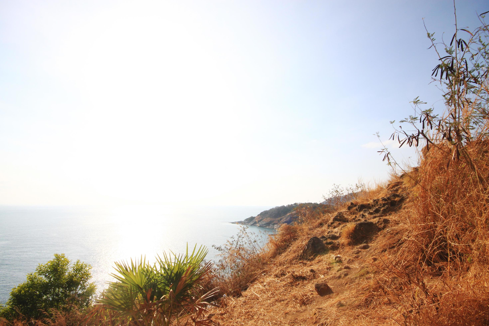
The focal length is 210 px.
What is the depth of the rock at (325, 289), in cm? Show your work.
Endpoints: (315, 289), (331, 289)
Real size ≈ 27.9 cm
Size in the image = 331 − 315 = 16 px
Depth = focal length × real size ÷ size in the image = 210 × 27.9 ÷ 16 = 366.2 cm
